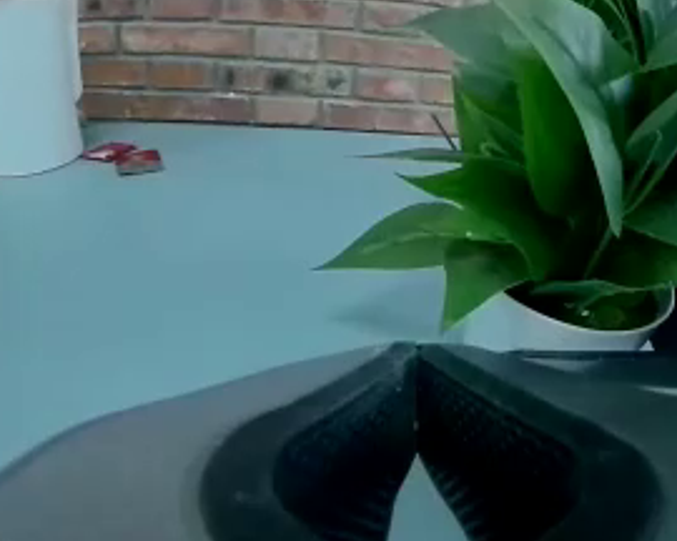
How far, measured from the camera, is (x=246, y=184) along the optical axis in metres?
0.44

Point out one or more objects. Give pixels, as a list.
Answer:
- plant [645,116]

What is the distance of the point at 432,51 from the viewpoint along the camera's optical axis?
1.806 ft

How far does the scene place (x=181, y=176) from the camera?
44.4 cm

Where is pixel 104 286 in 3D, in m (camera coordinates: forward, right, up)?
(0.285, -0.180, -0.019)

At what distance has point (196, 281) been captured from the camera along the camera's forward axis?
298mm

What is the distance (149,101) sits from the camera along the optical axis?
0.59 m

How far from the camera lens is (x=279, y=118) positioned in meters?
0.62

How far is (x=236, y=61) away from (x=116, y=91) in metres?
0.23

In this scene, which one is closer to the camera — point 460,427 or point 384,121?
point 460,427

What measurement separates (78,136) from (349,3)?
45.5 centimetres

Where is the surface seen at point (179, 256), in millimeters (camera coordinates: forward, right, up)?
(321, -135, 8)

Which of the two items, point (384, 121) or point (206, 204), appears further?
point (384, 121)

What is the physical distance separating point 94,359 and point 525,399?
25.0 cm

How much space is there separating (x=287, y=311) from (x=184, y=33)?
1.724ft

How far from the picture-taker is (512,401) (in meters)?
0.08

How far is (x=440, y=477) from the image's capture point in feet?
0.37

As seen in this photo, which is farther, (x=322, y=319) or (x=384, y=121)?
(x=384, y=121)
